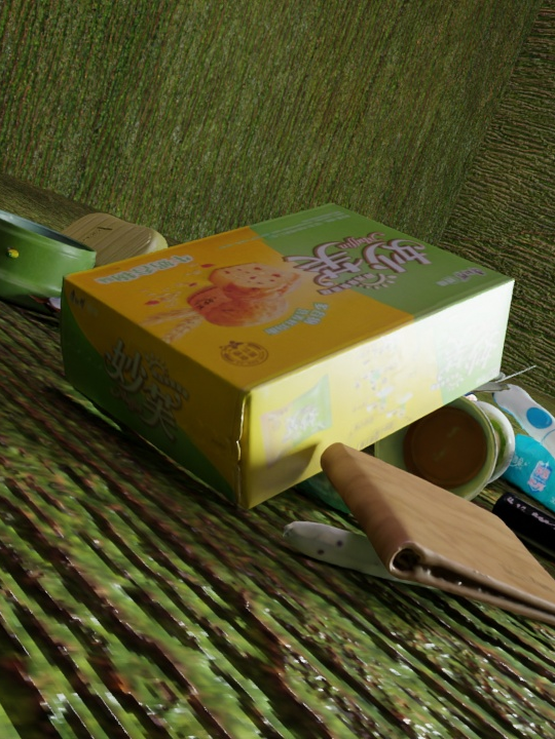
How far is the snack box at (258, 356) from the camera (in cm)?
53.7
